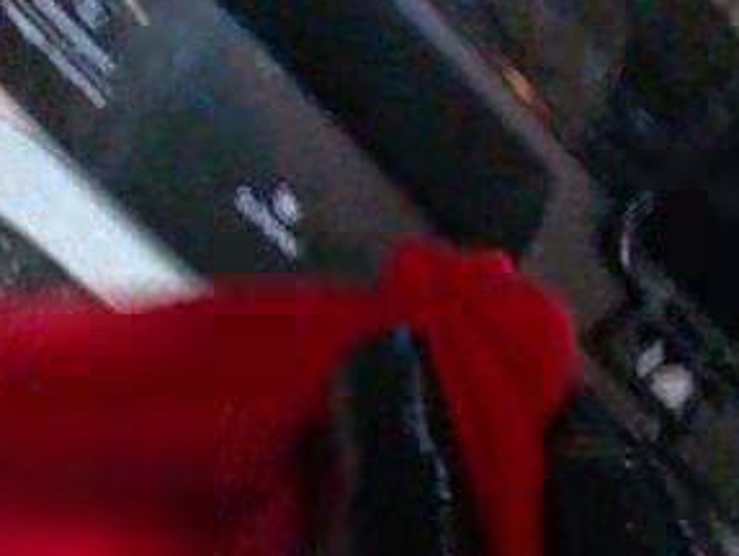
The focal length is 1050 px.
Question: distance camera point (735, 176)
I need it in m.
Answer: approx. 0.284 metres

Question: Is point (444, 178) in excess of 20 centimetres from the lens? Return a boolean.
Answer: true

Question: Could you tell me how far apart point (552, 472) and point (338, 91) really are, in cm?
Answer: approx. 25.5 centimetres

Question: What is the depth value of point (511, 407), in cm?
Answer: approx. 7.4 centimetres

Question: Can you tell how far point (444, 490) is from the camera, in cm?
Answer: approx. 6.6 centimetres

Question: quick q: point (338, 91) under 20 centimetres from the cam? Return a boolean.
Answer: false

